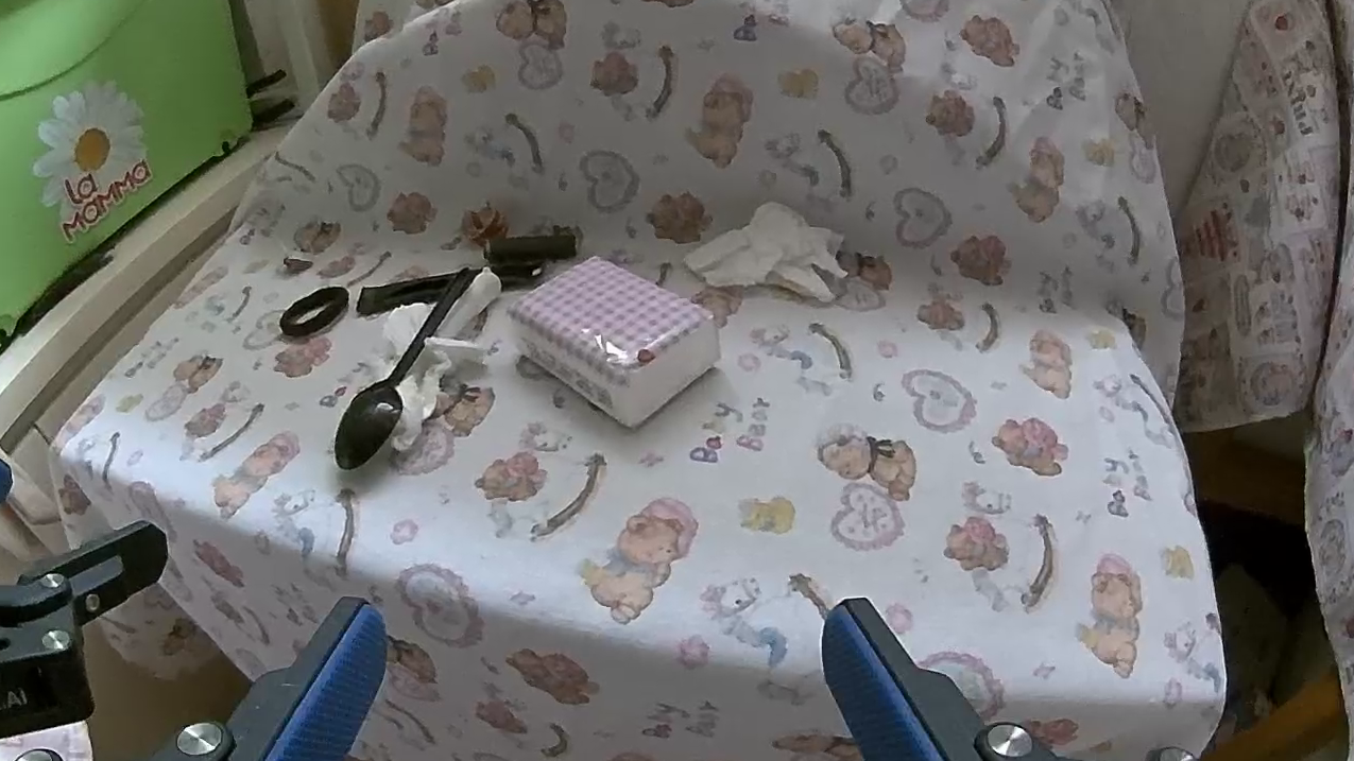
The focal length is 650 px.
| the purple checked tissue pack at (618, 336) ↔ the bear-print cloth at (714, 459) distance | 5.7 cm |
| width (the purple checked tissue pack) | 7.6 cm |
